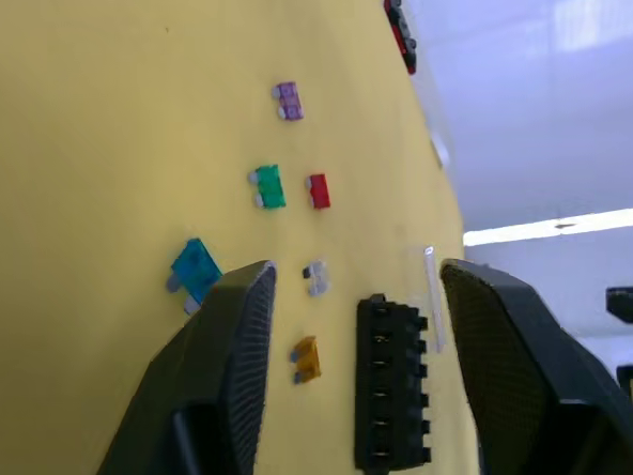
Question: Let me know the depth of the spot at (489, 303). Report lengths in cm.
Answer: roughly 7 cm

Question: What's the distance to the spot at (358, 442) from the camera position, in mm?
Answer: roughly 225 mm

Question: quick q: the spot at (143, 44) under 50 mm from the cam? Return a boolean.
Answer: false

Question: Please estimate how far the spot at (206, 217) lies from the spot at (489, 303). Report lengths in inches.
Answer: roughly 4 in

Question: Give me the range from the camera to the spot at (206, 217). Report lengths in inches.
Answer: roughly 6 in

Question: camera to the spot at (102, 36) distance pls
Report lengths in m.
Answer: roughly 0.12 m

